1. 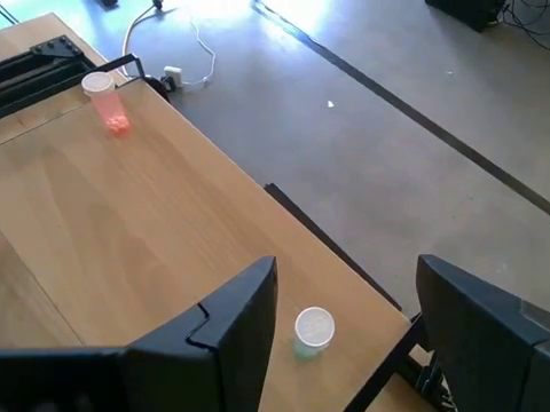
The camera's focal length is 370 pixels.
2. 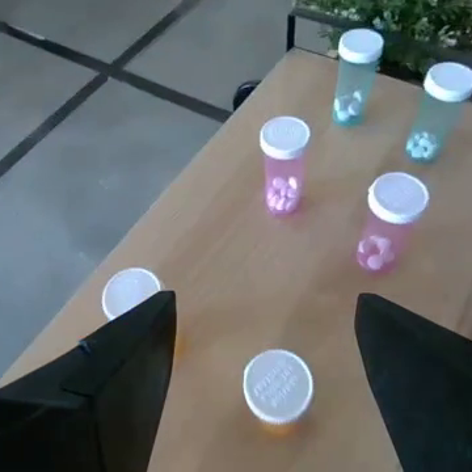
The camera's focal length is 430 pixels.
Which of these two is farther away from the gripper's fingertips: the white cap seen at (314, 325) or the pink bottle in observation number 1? The pink bottle
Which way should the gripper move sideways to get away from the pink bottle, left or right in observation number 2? Left
